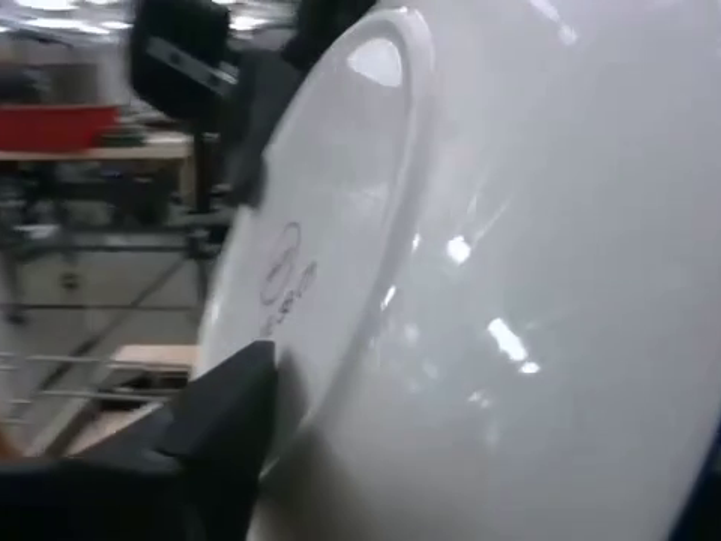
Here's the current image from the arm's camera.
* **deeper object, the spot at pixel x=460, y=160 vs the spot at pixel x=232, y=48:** The spot at pixel x=232, y=48
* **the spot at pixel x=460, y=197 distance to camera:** 3.2in
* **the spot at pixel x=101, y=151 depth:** 89.5in
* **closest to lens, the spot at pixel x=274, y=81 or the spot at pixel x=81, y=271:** The spot at pixel x=274, y=81
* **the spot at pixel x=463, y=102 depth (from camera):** 3.5in
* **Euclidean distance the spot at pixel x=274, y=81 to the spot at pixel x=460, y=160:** 6.2in
